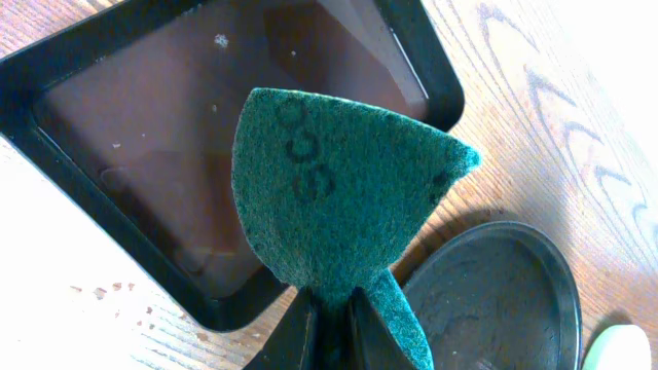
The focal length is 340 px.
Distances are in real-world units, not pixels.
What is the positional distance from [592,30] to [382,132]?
19.18 inches

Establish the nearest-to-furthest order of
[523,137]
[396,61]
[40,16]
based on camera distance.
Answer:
[40,16] < [396,61] < [523,137]

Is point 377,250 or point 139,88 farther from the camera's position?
point 139,88

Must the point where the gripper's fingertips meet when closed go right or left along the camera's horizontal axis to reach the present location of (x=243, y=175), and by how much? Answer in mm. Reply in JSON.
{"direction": "left", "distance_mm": 23}

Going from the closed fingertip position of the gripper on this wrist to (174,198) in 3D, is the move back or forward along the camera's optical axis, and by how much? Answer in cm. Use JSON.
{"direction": "forward", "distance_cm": 12.6}

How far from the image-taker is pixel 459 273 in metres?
0.35

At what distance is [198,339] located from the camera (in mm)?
236

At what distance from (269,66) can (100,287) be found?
0.19m

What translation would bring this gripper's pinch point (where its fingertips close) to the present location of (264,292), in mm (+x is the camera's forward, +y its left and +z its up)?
(137, 46, -40)

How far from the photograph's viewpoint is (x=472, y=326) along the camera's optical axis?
14.28 inches

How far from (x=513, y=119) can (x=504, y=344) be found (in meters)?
0.27

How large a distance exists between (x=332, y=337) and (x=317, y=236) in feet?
0.08

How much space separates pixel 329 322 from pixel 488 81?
0.36 meters

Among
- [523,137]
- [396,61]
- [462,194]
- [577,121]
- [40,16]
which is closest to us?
[40,16]

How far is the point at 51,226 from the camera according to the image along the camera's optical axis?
195mm

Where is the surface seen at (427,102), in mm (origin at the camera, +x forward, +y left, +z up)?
(315, -90, 79)

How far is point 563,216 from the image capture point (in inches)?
17.44

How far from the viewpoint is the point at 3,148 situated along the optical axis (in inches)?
7.23

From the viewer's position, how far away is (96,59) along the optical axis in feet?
0.64

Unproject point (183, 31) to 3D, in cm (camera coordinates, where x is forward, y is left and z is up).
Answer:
(21.9, 9.8, 10.2)

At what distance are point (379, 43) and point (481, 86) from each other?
0.452 ft

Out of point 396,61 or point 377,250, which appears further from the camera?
point 396,61

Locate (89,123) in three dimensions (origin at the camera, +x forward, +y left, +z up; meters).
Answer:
(0.197, 0.144, 0.037)

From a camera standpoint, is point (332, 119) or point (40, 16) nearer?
point (332, 119)

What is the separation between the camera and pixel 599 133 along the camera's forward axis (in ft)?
1.55

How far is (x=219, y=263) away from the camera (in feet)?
0.78

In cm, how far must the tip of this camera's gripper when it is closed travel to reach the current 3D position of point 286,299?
18.3
